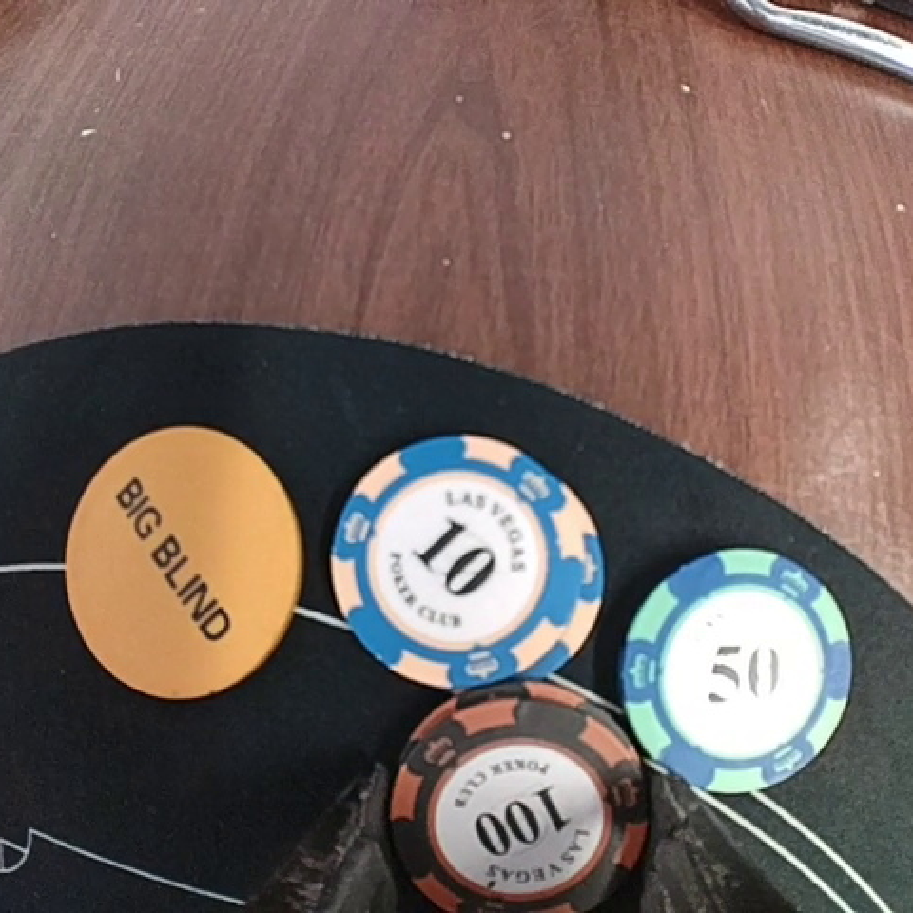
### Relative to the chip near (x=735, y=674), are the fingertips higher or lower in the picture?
lower

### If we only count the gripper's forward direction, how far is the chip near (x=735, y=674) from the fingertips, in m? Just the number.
0.010

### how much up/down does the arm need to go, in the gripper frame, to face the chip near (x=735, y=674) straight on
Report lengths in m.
up 0.019

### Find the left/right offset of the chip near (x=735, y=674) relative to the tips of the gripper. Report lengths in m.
right 0.035

